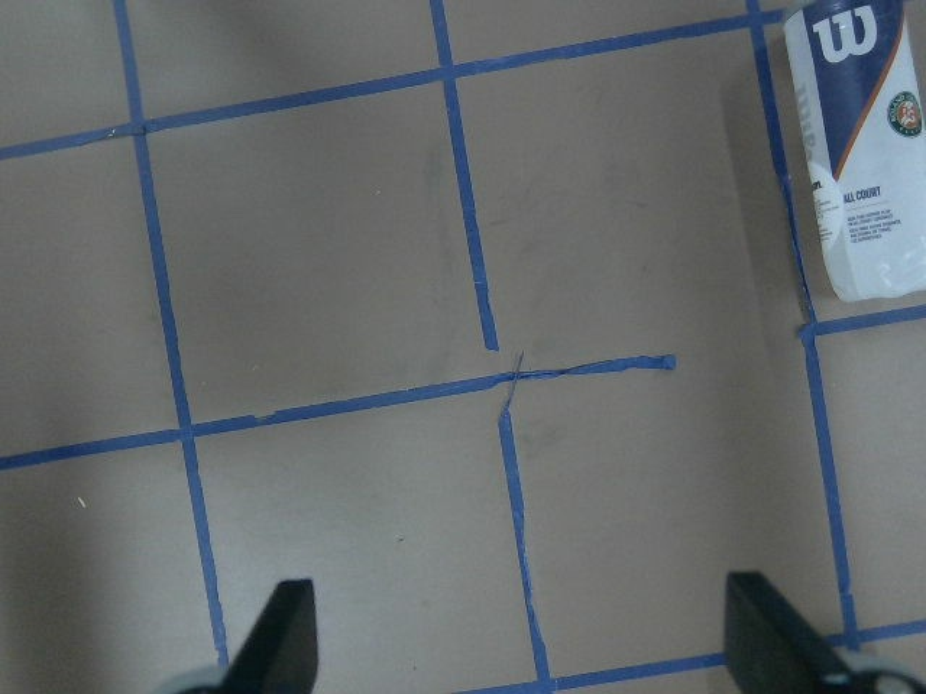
how far ahead of the gripper tips is the can along its axis
=> About 30.3 centimetres
To get my fingers lined up with the can, which way and how far do I move sideways?
=> 24.2 centimetres to the right
